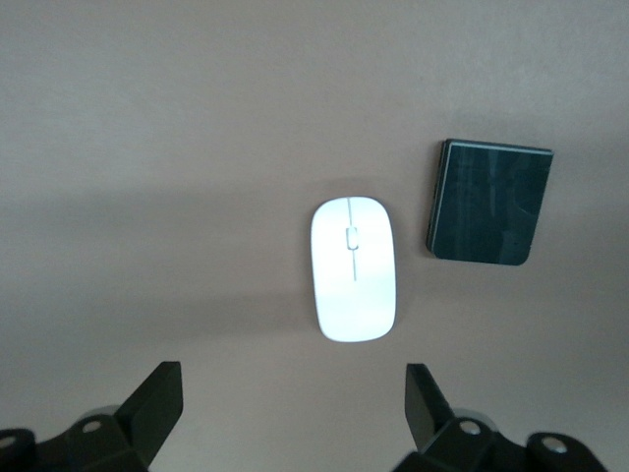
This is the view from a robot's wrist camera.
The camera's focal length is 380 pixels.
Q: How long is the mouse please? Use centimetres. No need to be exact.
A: 12 cm
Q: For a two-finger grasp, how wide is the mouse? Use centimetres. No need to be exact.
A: 6 cm
